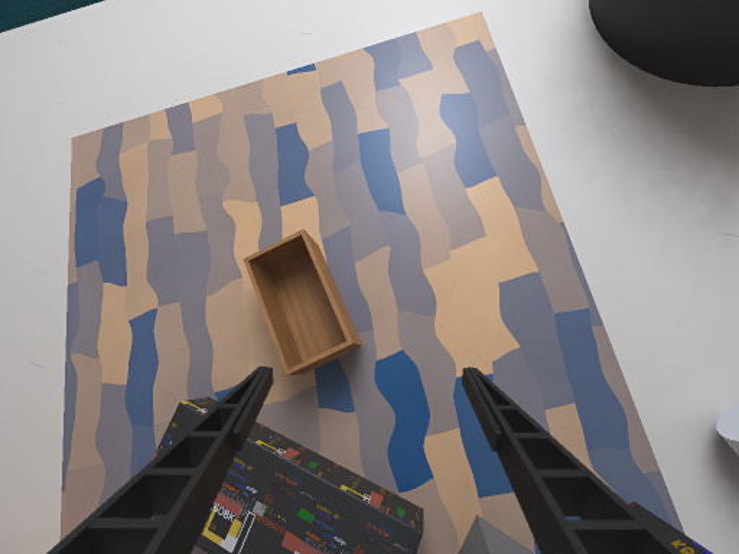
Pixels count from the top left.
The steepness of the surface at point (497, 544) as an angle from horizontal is 90 deg.
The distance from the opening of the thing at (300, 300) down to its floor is 3.1 centimeters.
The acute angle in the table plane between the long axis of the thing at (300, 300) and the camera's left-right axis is 65 deg.
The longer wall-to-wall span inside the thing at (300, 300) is 7.9 centimeters.
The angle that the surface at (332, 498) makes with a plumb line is 90 deg.
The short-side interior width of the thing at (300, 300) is 4.1 centimeters.
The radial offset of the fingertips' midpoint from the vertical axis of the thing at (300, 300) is 7.4 centimeters.
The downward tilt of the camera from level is 74 deg.
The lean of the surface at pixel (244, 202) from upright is 90 deg.
